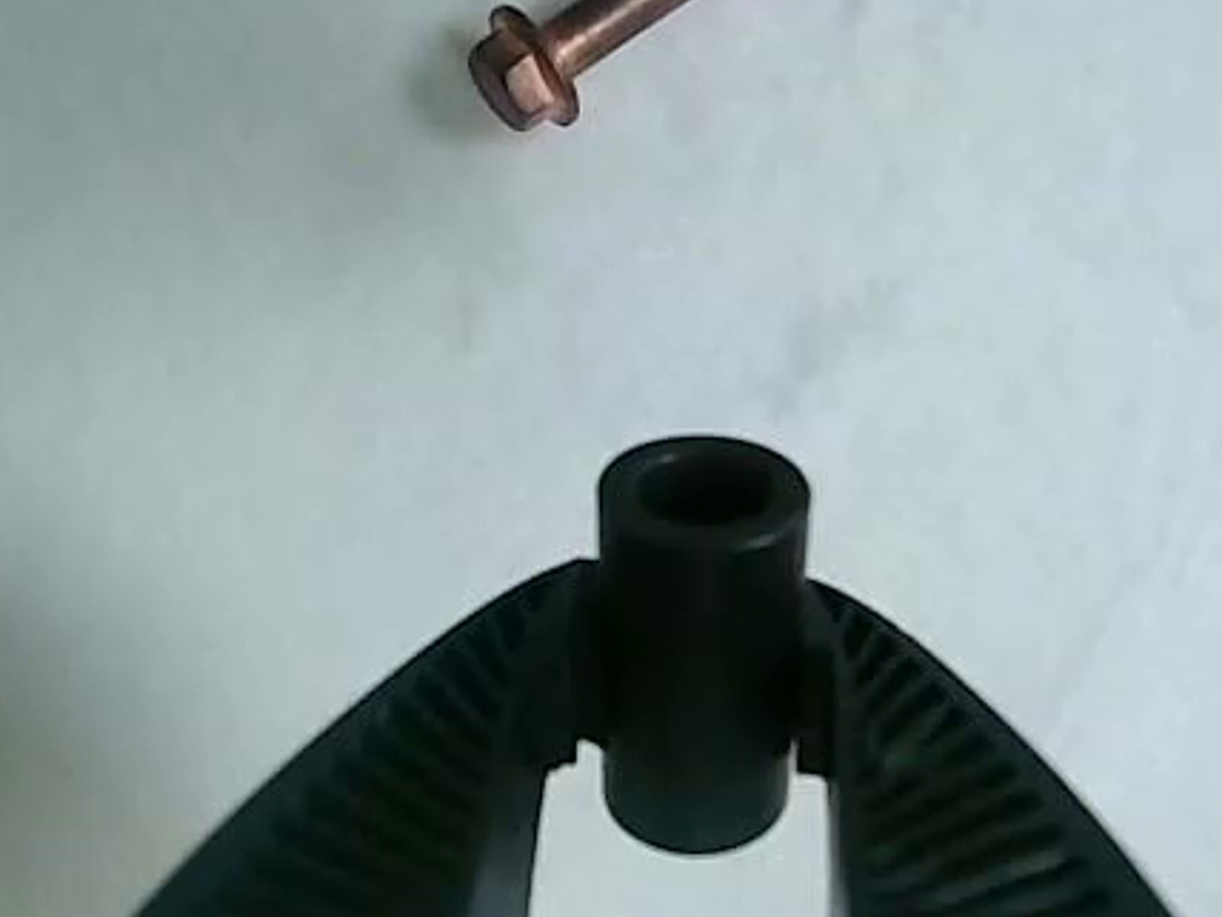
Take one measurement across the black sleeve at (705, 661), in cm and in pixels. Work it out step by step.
Real size ~ 4.4 cm
Opposite edges: (705, 438), (705, 855)
Apparent size = 855 - 438 = 417 px
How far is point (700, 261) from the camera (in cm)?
21.7
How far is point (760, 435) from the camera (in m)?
0.22
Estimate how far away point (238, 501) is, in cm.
20.0
